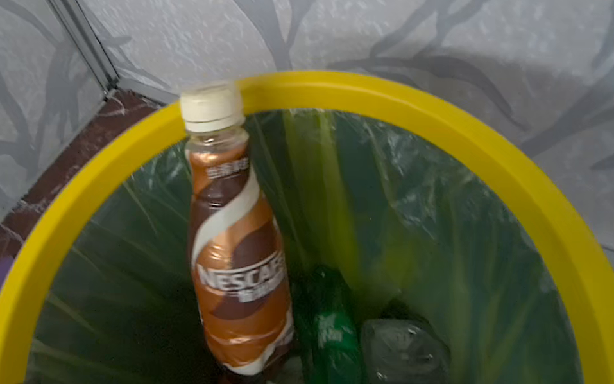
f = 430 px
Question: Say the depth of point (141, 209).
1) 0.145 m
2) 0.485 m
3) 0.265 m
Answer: 3

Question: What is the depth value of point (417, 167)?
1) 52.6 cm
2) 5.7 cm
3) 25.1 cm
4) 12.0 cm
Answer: 3

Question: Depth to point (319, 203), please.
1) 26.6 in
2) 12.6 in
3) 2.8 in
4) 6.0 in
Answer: 2

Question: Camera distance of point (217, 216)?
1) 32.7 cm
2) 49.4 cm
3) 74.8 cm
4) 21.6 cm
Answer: 4

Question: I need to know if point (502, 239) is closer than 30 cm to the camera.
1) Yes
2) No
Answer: 1

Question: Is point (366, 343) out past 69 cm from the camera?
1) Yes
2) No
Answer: 2

